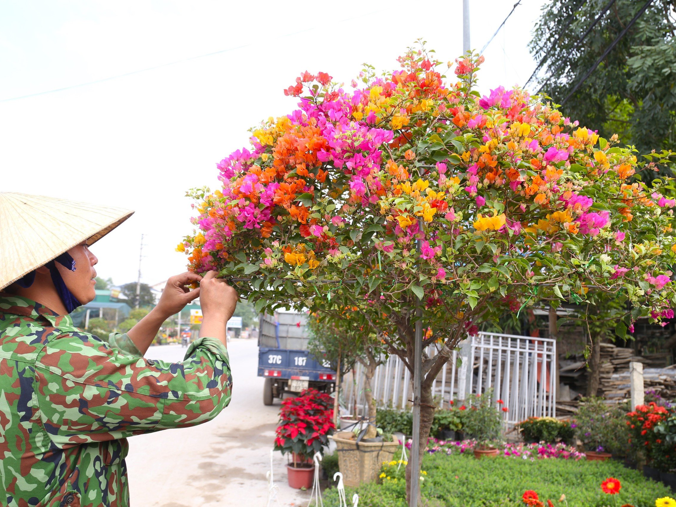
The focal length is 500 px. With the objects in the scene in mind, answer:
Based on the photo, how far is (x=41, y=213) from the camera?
52.5 inches

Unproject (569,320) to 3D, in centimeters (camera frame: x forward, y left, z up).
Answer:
(199, -91, -26)

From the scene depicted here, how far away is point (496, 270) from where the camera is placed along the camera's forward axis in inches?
59.7

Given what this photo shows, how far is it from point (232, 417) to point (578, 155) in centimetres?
945

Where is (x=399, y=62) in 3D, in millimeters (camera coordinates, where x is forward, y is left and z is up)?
(1986, -244, 755)

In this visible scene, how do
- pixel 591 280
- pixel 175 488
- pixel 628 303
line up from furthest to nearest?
pixel 175 488, pixel 628 303, pixel 591 280

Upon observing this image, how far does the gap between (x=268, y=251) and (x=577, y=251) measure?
96 cm

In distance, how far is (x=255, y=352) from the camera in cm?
3254

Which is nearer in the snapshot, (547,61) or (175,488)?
(175,488)

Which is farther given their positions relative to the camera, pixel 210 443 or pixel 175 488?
pixel 210 443

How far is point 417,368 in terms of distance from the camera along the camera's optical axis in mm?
2149

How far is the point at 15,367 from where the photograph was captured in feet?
3.75

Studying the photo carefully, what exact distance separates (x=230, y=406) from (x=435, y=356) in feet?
32.5

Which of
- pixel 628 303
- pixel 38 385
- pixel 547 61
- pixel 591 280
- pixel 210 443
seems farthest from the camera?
pixel 547 61

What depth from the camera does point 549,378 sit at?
10.8m

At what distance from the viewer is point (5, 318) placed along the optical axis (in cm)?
125

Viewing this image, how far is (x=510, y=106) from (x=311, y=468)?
481 cm

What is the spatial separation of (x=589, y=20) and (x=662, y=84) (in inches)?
73.9

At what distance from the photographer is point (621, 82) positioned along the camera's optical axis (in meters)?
8.77

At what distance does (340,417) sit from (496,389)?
2659 millimetres

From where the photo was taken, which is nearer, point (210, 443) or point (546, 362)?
point (210, 443)

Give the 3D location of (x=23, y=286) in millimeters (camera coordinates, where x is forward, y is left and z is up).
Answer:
(1256, 796, -85)

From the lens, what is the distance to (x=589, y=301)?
5.72 feet
